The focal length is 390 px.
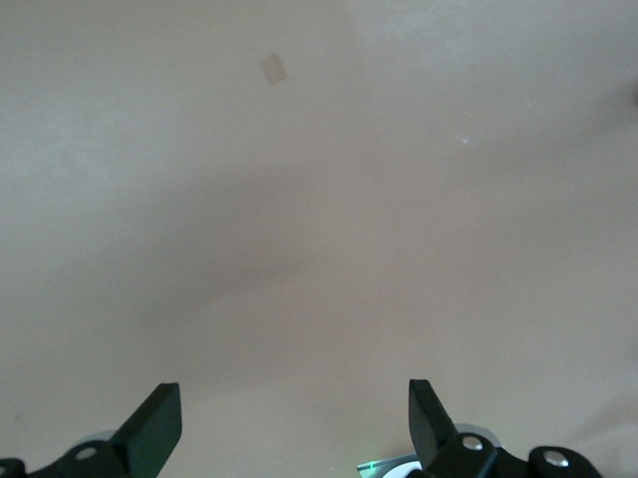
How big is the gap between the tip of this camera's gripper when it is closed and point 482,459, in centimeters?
8.5

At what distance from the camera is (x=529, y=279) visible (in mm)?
546

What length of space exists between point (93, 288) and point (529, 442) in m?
0.750

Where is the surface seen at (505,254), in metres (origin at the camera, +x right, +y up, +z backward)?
(0.254, -0.015, -0.531)

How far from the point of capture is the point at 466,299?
1.827ft

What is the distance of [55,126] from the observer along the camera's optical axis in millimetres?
461

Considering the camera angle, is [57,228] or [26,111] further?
[57,228]

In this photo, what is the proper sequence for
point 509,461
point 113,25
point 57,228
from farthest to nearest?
1. point 57,228
2. point 113,25
3. point 509,461

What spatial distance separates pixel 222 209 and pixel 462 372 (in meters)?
0.441

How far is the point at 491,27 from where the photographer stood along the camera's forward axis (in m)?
0.428

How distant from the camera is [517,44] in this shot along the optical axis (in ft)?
1.426

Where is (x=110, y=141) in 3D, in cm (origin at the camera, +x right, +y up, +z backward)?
(-25.9, 12.4, -46.8)

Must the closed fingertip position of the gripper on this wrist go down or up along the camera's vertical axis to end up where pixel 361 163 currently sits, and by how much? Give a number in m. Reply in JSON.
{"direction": "up", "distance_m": 0.162}

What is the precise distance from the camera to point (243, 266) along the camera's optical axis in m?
0.533

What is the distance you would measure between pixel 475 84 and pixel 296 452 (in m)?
0.632

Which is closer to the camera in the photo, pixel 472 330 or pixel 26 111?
pixel 26 111

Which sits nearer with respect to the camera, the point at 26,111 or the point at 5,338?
the point at 26,111

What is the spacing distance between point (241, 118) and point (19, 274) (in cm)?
38.5

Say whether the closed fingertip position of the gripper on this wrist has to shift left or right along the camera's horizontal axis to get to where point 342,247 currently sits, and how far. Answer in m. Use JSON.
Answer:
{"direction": "right", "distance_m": 0.038}

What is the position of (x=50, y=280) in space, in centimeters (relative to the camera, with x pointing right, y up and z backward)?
(-38.1, -5.2, -53.7)

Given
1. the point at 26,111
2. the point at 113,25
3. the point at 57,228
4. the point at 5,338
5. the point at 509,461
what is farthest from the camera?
the point at 5,338

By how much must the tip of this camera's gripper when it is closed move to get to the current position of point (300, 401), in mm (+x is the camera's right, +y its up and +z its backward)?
(-25, -195, -460)

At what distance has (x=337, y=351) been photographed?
23.16 inches

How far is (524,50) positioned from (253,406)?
2.050 ft

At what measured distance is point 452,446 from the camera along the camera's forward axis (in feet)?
0.338

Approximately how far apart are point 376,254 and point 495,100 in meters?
0.240

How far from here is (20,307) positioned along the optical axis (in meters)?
0.551
